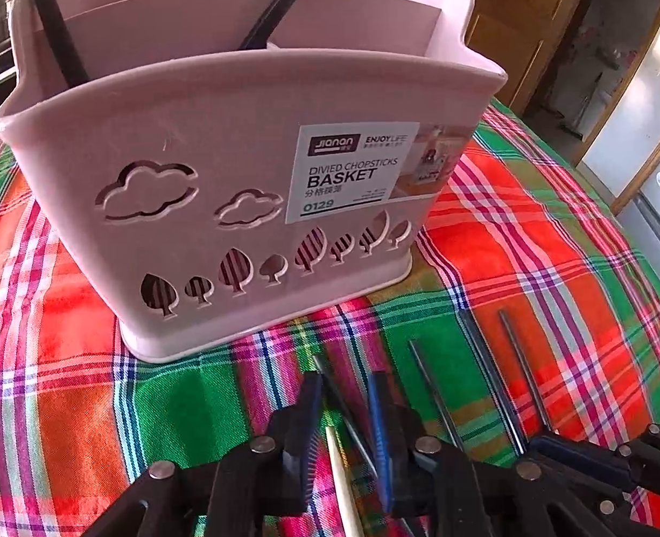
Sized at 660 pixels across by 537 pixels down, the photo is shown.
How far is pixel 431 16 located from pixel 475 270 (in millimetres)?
134

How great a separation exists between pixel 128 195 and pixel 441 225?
0.170 meters

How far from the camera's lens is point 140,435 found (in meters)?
0.098

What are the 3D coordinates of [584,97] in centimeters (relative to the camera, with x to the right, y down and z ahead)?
(279.8, -201.2, 252.0)

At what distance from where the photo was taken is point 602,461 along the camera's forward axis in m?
0.086

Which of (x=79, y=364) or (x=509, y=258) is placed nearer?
(x=79, y=364)

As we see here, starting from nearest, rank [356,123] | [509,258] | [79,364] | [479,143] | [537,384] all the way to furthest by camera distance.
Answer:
[356,123] → [79,364] → [537,384] → [509,258] → [479,143]

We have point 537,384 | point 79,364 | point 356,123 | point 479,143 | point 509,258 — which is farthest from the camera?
point 479,143

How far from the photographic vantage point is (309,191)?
0.308ft

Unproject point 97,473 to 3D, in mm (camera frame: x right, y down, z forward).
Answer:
(-91, 75, 85)

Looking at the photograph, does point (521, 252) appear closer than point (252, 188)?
No

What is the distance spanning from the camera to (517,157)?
0.929 feet

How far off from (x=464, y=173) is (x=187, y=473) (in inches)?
10.01

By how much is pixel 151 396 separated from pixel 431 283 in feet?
0.459

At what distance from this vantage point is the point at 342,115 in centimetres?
7.6

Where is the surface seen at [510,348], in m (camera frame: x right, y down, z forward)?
(0.093, 0.040, 0.149)

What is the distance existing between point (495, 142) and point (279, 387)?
312 mm

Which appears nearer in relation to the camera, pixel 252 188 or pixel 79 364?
pixel 252 188

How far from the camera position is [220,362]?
122 millimetres

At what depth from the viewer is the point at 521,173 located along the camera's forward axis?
0.263 metres

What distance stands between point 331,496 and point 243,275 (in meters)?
0.087

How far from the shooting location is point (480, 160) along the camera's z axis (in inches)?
10.18

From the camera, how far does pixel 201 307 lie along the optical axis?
115 millimetres
